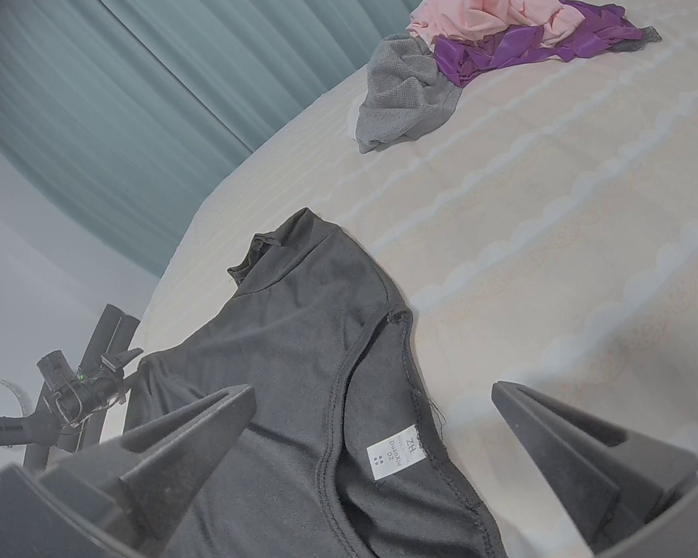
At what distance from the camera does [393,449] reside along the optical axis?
130 mm

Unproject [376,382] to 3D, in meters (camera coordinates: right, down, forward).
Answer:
(0.017, 0.067, 0.161)

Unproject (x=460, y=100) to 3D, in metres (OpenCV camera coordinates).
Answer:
(0.149, -0.242, 0.288)

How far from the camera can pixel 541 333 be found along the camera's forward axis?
118 millimetres

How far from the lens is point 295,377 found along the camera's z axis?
0.670ft

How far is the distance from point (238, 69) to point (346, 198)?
4.617 feet

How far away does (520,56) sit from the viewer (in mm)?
245

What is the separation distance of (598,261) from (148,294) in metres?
2.801

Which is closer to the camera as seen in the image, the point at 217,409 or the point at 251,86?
the point at 217,409

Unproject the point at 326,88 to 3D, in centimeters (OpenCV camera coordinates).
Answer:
(-13.6, -104.1, 121.9)

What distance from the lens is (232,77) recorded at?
111.3 centimetres

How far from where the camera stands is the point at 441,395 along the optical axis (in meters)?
0.137

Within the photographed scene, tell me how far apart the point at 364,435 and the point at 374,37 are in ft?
5.265

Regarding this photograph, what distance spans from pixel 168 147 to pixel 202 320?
1592mm

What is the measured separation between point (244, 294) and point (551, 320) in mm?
317

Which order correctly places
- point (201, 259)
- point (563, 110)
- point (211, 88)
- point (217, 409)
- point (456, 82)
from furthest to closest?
point (211, 88)
point (201, 259)
point (456, 82)
point (563, 110)
point (217, 409)

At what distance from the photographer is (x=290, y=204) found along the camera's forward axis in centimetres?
42.5

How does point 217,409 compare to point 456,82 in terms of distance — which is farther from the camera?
point 456,82

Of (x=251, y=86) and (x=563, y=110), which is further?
(x=251, y=86)

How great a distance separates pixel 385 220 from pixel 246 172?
0.885 metres

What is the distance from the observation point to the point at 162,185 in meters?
1.544

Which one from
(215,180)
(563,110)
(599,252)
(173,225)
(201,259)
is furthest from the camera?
(173,225)

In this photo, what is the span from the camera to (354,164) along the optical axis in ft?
1.164
